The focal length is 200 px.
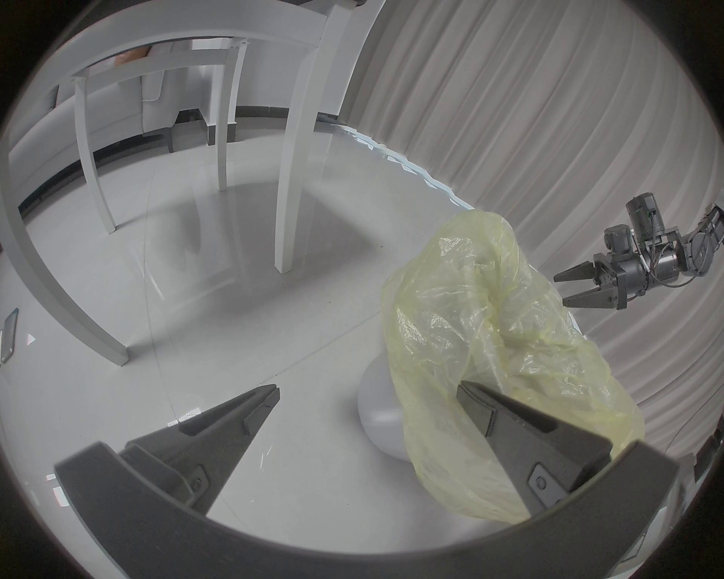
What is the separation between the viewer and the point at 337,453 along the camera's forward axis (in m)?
0.225

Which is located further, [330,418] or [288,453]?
[330,418]

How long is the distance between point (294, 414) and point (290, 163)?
338mm

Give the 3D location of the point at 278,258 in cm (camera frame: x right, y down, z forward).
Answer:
(-15.9, -6.3, 34.6)

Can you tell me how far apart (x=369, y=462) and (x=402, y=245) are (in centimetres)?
53.4

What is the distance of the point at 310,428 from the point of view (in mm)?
235

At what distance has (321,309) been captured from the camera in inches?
14.06

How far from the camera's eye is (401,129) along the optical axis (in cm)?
117.6

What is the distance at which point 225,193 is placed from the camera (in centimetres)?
45.6

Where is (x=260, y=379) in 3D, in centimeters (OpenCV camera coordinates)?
(-14.8, 12.8, 25.0)

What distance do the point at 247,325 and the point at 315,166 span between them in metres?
0.755

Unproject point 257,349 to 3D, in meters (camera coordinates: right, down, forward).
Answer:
(-0.163, 0.090, 0.274)

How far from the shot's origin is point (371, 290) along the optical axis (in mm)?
427

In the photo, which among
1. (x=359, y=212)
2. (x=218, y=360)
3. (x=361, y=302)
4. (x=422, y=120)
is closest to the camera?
(x=218, y=360)

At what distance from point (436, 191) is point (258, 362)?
1.314 metres

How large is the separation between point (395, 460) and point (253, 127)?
64.28 inches

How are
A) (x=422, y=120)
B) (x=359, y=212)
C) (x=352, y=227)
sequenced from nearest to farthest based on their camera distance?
(x=352, y=227)
(x=359, y=212)
(x=422, y=120)

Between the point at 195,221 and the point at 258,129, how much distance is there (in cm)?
101.3

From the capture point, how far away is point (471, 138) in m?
0.930

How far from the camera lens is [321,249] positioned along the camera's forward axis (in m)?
0.450

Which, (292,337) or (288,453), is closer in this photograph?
(288,453)

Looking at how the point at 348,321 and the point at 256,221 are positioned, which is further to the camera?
the point at 256,221

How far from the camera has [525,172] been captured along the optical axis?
2.591ft
